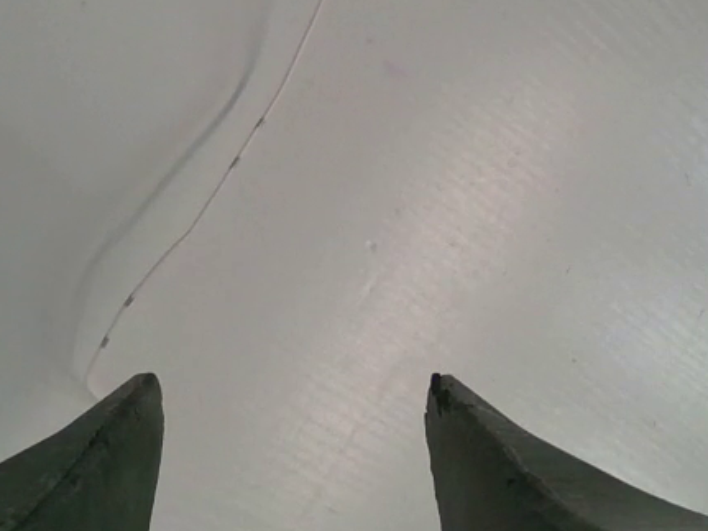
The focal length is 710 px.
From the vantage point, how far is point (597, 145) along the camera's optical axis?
10.49 inches

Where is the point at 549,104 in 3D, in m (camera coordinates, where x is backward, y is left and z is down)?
(-0.256, -0.068, -0.056)

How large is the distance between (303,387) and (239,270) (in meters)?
0.045

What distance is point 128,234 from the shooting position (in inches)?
7.95

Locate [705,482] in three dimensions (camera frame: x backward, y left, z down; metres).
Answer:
(-0.311, -0.151, 0.094)

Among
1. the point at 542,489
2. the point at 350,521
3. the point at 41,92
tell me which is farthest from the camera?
the point at 350,521

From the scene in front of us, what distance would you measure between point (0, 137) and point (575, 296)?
203 mm

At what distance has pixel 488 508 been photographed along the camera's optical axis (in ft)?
0.325

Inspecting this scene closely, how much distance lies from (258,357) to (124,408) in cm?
10.8

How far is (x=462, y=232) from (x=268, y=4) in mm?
98

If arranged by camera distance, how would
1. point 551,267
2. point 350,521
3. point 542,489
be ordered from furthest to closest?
1. point 551,267
2. point 350,521
3. point 542,489

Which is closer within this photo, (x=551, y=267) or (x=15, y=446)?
(x=15, y=446)

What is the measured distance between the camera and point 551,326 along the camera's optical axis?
0.267 metres

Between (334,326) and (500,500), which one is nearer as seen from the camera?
(500,500)

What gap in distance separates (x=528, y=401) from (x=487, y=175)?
8.6 cm

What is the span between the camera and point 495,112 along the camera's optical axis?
247 millimetres

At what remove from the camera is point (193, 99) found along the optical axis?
0.206 metres

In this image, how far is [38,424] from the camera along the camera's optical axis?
19.7 cm

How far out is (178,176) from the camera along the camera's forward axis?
20.6 centimetres

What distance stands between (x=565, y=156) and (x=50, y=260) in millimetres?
179

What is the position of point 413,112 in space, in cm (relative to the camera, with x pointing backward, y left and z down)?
(-23.5, -1.9, -4.9)

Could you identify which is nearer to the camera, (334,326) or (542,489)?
(542,489)

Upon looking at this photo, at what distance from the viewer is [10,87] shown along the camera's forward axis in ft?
0.608
